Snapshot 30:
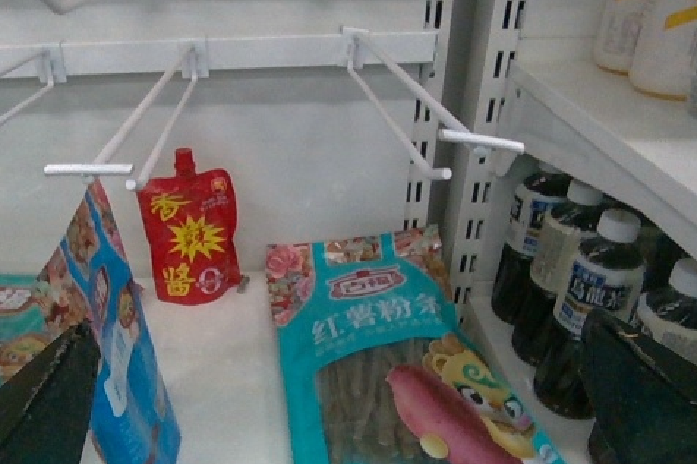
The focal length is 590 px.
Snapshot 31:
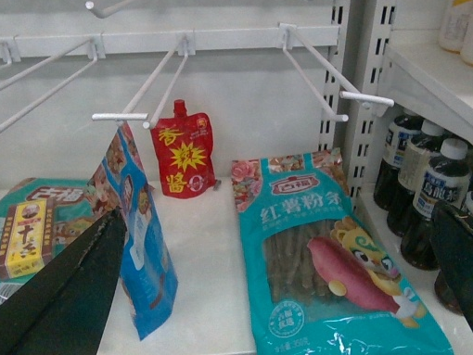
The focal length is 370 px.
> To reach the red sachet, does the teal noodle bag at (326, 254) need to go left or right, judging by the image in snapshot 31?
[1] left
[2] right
[1]
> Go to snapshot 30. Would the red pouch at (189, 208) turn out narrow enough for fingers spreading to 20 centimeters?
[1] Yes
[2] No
[1]
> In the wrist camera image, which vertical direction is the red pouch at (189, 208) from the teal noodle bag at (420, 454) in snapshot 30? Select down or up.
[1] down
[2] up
[2]
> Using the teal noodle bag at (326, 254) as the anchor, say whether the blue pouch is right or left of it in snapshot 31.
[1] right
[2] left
[2]
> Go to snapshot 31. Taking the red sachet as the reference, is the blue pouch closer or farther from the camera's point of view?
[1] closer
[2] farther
[1]
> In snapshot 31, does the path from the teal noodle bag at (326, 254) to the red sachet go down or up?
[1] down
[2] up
[2]
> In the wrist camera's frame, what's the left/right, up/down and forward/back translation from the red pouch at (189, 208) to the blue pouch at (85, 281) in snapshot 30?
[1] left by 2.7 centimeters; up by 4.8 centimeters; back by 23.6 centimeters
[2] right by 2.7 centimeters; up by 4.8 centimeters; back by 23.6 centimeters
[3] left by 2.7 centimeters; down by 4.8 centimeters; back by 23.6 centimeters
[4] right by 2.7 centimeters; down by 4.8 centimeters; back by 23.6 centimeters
[3]
